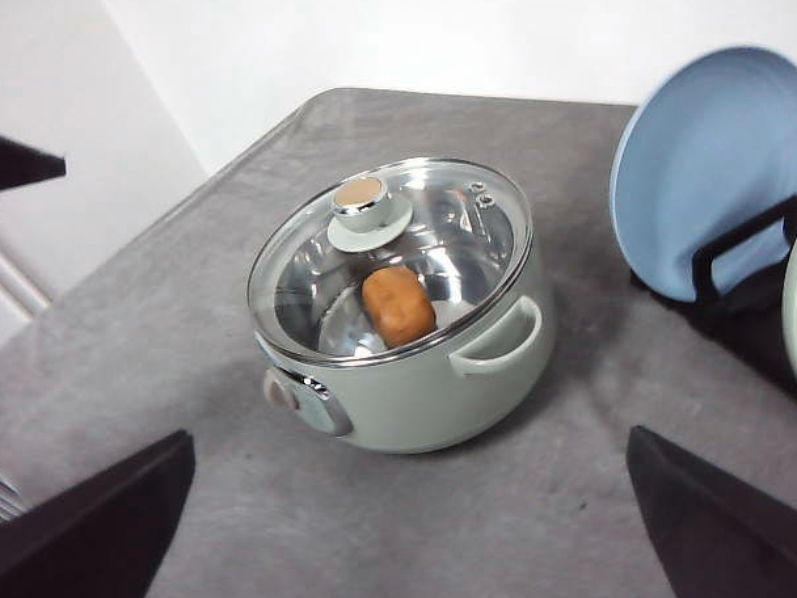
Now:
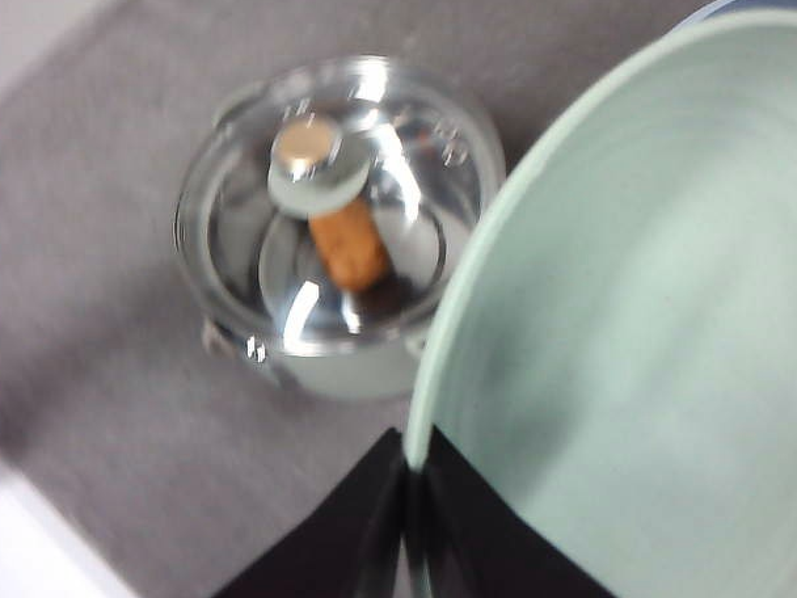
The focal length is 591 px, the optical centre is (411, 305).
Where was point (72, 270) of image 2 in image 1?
[153, 379]
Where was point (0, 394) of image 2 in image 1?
[72, 491]
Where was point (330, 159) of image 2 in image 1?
[378, 197]
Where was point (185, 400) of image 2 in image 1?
[244, 480]
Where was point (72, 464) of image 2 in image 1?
hidden
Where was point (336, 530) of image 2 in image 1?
on the gripper
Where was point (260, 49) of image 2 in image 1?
hidden
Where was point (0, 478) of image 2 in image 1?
hidden
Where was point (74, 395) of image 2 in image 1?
hidden
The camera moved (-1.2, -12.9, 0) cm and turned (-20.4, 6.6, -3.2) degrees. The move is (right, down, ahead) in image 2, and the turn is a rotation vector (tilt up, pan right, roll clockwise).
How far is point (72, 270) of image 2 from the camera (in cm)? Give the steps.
Same point in image 1: (153, 379)
Lens distortion: small
Corrected for the turn = (153, 379) rotated by (20.4, -6.6, 3.2) degrees = (61, 145)
Parallax in y = 145 - 270 = -125 px
Pixels from centre = 145 - 305 = -160 px
Depth = (focal length * move down - pixels from centre * move ahead) / parallax = (591 * (-12.9) - (-160) * 0) / (-125) = (-7623.9 - 0) / (-125) = -7623.9 / (-125) = 61.0 cm
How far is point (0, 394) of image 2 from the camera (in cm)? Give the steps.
Same point in image 1: (72, 491)
Lens distortion: small
Corrected for the turn = (72, 491) rotated by (20.4, -6.6, 3.2) degrees = (-13, 259)
Parallax in y = 259 - 394 = -135 px
Pixels from centre = 259 - 305 = -46 px
Depth = (focal length * move down - pixels from centre * move ahead) / parallax = (591 * (-12.9) - (-46) * 0) / (-135) = (-7623.9 - 0) / (-135) = -7623.9 / (-135) = 56.5 cm
